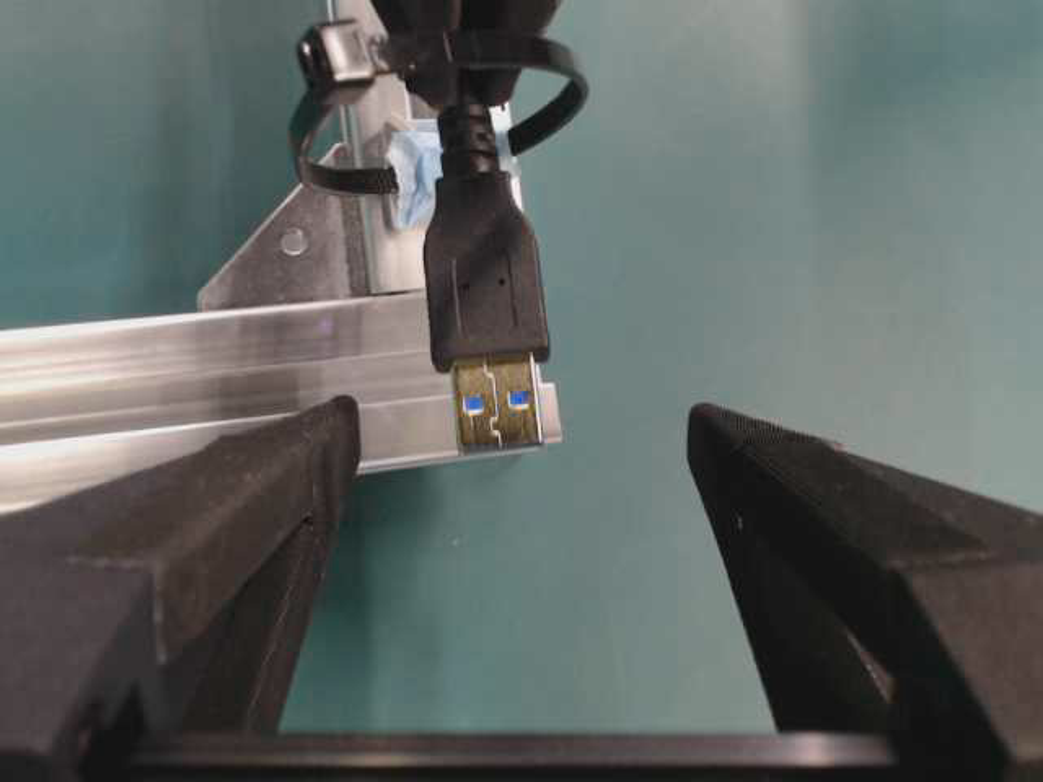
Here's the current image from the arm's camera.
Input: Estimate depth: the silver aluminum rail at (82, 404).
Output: 170mm
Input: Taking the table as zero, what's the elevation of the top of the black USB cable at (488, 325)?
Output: 98mm
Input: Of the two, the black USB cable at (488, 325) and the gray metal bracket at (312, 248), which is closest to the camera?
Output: the black USB cable
